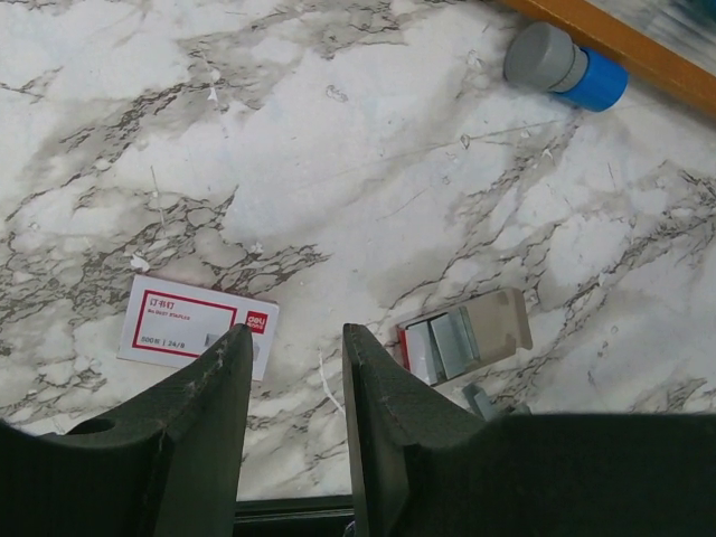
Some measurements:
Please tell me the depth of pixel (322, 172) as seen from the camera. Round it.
25cm, roughly.

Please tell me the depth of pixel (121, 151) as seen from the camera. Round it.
21cm, roughly.

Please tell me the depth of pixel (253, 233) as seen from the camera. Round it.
24cm, roughly.

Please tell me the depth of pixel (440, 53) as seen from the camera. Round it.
27cm, roughly.

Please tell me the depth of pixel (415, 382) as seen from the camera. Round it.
10cm, roughly.

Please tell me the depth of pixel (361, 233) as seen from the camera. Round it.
26cm, roughly.

